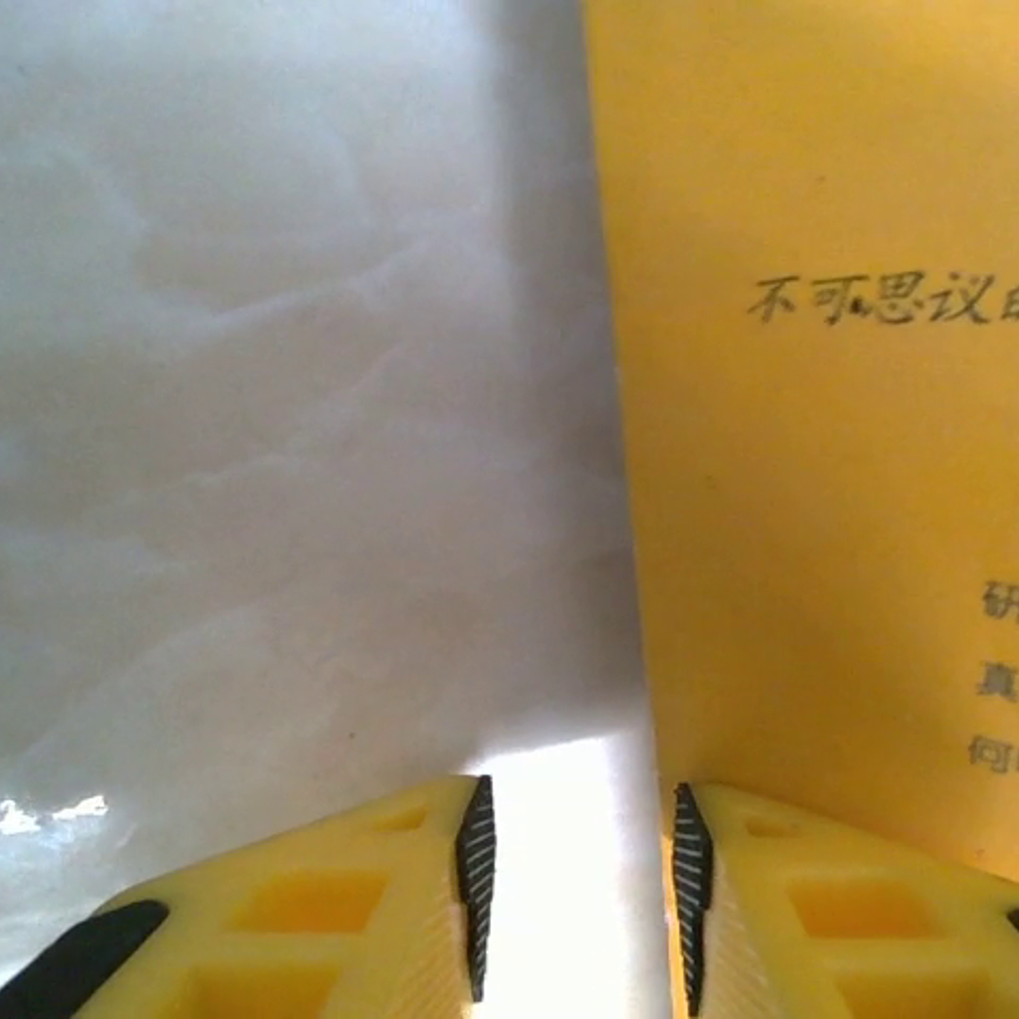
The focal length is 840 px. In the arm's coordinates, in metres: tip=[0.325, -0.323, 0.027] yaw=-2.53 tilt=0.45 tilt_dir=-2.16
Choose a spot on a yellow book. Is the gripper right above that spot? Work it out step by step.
Yellow book: at (935, 425)
Where the gripper would land: (551, 770)
Gap right in the image ≈ 0.020 m
Gap up in the image ≈ 0.047 m
Image right, in the arm's axes = (cos(yaw), sin(yaw)) = (cos(-2.53), sin(-2.53)) = (-0.819, -0.574)
Image up, in the arm's axes = (-sin(yaw), cos(yaw)) = (0.574, -0.819)
Move = gap right × image right + gap up × image up = 0.020 × (-0.819, -0.574) + 0.047 × (0.574, -0.819) = (0.011, -0.050) m
Goal = tip + move = (0.325, -0.323) + (0.011, -0.050) = (0.336, -0.373) m
Distance to move = √(0.011² + (-0.050)²) = 0.051 m
Lined up (within 0.02 m)? 0.051 ≥ 0.02, so no
